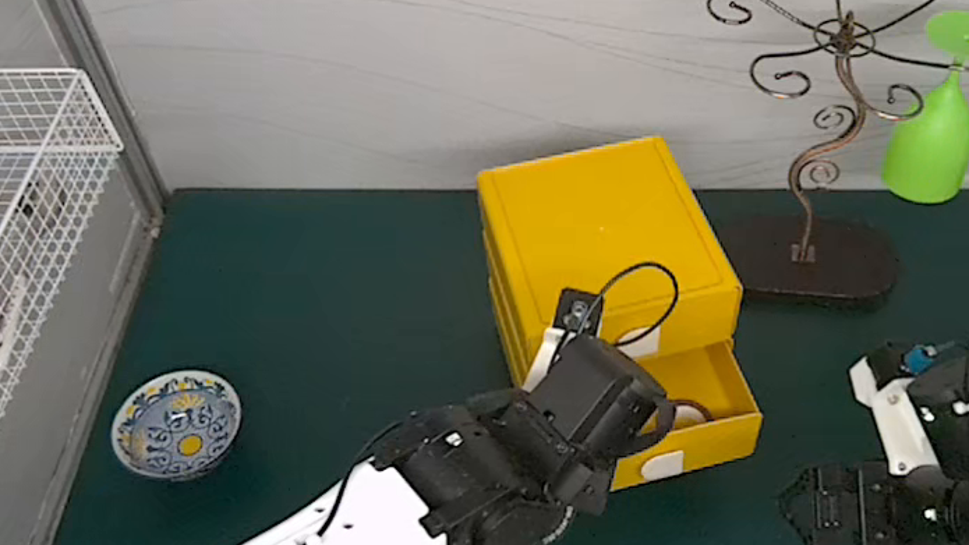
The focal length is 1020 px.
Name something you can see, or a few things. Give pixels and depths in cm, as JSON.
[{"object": "bronze scroll metal stand", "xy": [798, 254], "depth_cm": 115.4}, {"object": "green plastic wine glass", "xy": [929, 137], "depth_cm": 96.6}]
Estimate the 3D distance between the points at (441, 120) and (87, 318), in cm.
46.5
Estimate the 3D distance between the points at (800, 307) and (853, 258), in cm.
8.3
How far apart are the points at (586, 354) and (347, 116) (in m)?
0.707
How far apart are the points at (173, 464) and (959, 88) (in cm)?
83.3
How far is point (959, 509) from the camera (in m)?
0.633
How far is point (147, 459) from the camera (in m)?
0.992
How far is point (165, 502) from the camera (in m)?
0.969
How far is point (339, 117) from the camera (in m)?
1.167
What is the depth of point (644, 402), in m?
0.592
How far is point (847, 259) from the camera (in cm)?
116.1
